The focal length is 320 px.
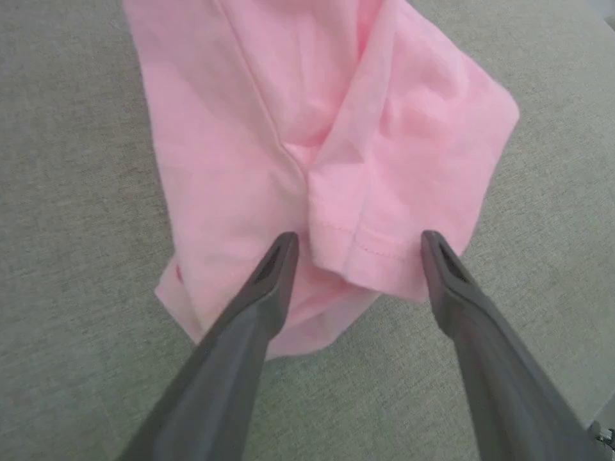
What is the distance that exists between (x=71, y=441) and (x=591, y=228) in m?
0.298

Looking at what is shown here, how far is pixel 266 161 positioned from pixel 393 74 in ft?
0.199

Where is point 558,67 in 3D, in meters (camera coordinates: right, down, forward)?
(0.231, -0.151, 0.250)

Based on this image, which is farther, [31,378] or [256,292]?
[31,378]

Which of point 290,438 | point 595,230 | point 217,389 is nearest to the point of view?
point 217,389

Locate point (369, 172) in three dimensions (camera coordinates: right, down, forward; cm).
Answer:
(2.3, -2.2, 11.2)

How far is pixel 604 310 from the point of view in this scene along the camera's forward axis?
0.172 metres

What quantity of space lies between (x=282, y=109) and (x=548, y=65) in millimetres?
283

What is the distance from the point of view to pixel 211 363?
67 millimetres

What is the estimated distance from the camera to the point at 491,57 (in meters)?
0.232

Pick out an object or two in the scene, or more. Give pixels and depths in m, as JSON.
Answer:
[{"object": "garment", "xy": [296, 128], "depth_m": 0.113}]

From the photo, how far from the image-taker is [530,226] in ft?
0.596

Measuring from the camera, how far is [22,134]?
14.3 cm

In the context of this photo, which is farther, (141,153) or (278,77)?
(141,153)

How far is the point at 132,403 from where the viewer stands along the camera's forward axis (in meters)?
0.120

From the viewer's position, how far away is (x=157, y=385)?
4.84 inches

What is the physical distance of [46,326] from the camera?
0.122 metres

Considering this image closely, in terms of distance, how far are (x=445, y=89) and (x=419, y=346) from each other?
4.59 inches
